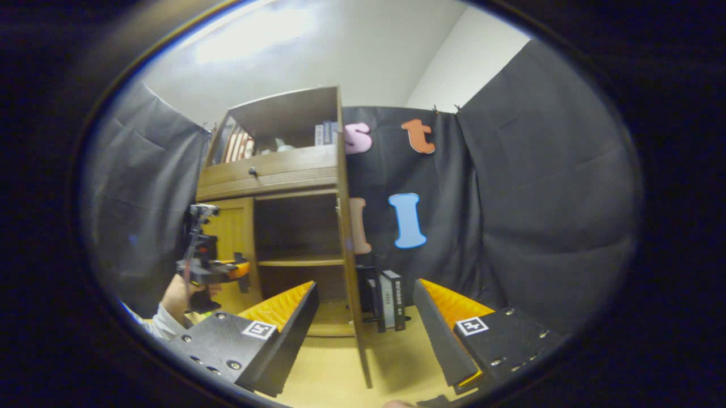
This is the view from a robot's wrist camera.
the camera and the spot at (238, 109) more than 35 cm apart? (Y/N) Y.
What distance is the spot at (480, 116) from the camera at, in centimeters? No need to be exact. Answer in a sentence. Along the camera's viewing axis, the spot at (480, 116) is 85 cm out.
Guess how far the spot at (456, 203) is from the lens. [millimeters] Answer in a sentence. From the viewpoint of this photo, the spot at (456, 203) is 894 mm away.
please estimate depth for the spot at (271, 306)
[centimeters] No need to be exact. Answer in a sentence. From where the picture was taken, the spot at (271, 306) is about 9 cm away.
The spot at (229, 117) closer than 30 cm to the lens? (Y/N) N.
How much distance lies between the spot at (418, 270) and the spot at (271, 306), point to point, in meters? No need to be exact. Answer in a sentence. The 3D distance between the spot at (418, 270) and the spot at (271, 306) comes to 0.86 m.
